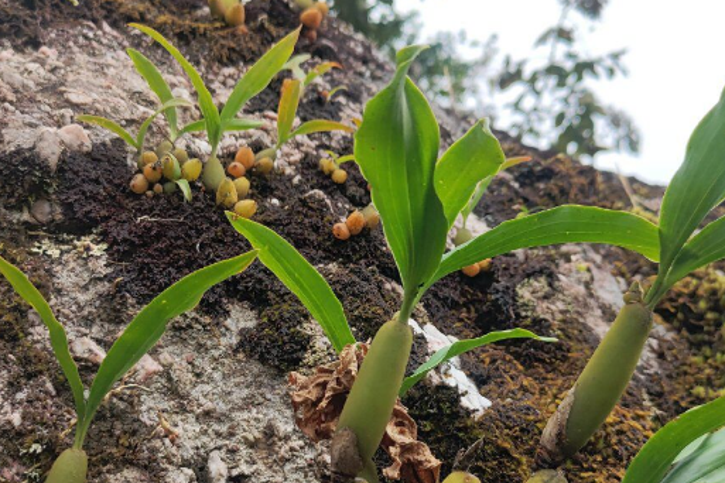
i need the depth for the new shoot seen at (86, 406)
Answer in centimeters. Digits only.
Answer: 25.0
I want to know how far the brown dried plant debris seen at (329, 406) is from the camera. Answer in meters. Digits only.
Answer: 0.258
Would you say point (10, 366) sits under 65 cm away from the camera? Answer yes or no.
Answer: yes
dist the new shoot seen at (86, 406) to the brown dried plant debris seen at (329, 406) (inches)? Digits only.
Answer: 2.9
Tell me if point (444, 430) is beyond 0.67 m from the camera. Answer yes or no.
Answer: no
